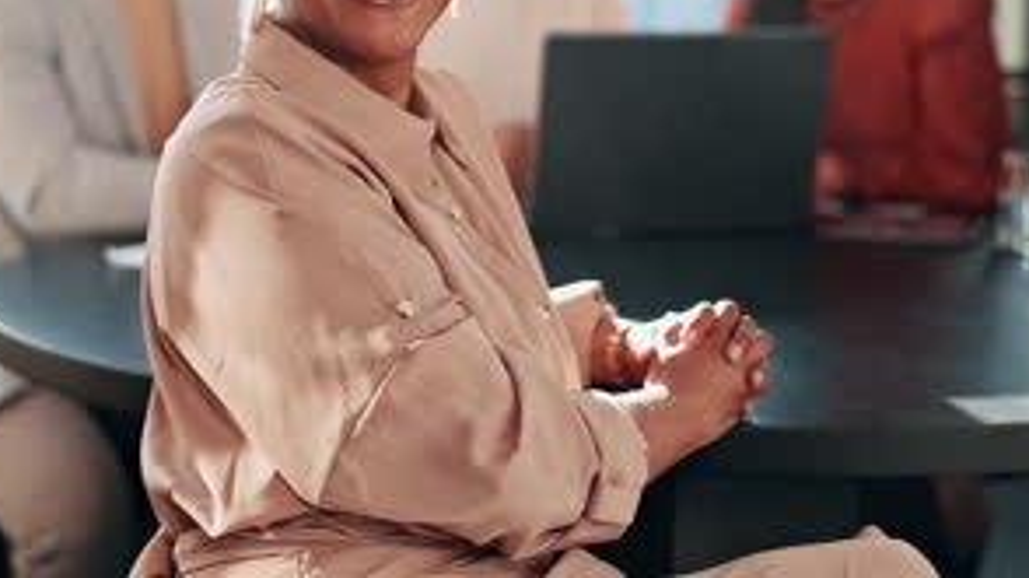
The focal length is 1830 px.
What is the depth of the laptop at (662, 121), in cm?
239.6
